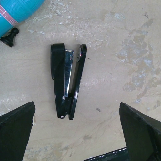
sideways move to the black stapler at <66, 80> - Left: 2.7 cm
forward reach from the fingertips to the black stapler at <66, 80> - 10.4 cm
